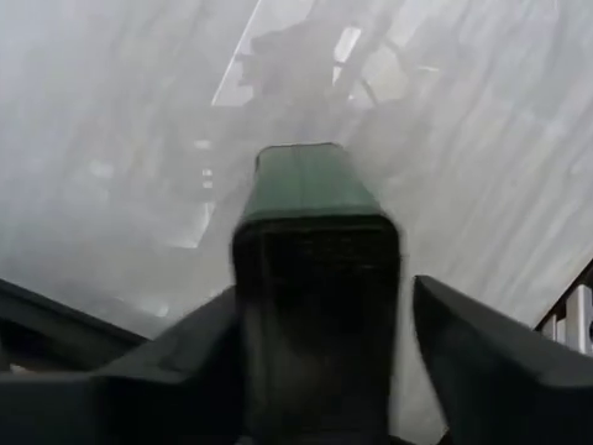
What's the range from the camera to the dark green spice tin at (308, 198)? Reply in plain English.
The depth is 0.079 metres.

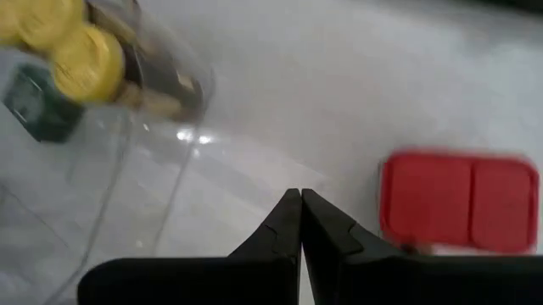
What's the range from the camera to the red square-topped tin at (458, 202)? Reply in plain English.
The depth is 0.129 metres.

